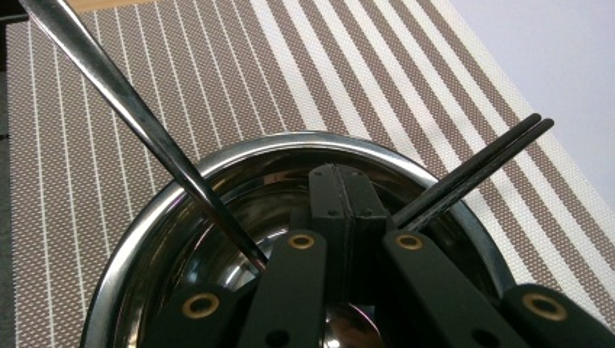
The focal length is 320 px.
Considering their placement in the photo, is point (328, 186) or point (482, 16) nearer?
point (328, 186)

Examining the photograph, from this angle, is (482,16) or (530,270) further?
(482,16)

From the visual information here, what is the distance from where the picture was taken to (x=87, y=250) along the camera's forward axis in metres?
0.145

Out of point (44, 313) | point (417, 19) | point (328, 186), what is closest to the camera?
point (328, 186)

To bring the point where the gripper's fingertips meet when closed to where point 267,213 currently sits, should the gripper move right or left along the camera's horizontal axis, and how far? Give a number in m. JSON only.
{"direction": "left", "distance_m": 0.026}

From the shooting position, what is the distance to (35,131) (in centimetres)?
16.7

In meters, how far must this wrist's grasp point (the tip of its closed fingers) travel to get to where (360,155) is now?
0.020

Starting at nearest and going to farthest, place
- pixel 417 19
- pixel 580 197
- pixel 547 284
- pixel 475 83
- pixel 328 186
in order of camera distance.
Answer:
pixel 328 186
pixel 547 284
pixel 580 197
pixel 475 83
pixel 417 19

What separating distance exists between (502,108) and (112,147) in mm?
239

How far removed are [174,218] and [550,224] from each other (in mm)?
194

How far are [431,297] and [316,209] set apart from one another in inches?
1.37

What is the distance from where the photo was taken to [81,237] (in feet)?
0.484

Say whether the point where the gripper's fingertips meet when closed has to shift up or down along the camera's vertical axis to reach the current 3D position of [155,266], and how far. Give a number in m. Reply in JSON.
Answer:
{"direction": "down", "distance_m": 0.025}

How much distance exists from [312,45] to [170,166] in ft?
0.477

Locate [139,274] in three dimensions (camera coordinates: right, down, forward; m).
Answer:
(-0.053, 0.033, 0.100)

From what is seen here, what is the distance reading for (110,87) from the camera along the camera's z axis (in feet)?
0.313

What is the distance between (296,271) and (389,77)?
177mm

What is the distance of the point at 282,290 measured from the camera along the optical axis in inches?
2.24

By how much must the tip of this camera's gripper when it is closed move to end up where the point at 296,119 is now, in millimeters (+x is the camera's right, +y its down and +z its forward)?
(-16, -39, 74)

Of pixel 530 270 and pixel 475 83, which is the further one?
pixel 475 83

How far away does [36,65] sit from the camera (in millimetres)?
184

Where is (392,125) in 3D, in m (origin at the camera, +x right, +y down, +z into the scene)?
(0.053, -0.029, 0.192)

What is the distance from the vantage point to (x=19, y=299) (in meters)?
0.135

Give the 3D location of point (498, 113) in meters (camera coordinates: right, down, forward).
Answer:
(0.126, -0.039, 0.204)

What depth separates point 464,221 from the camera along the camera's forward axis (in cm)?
10.1

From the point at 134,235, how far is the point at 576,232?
21.9cm

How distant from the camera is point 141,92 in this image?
0.603 ft
